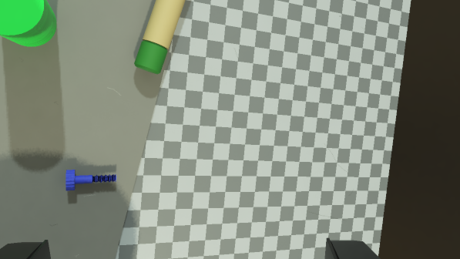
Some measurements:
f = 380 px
The sideways correction needed to align the end effector with the marker near (169, 2) is 2.0 centimetres left.
Measured from the fingertips, the bolt near (85, 179) is 11.1 centimetres away.
Measured from the fingertips, the cylinder near (23, 9) is 9.7 centimetres away.
The marker near (169, 2) lies ahead of the gripper tips, along the gripper axis, by 11.3 centimetres.
Relative to the end effector, the spot at pixel (167, 85) falls on the left.
To be in line with the spot at pixel (166, 1), the fingertips should slide 2.2 centimetres left.
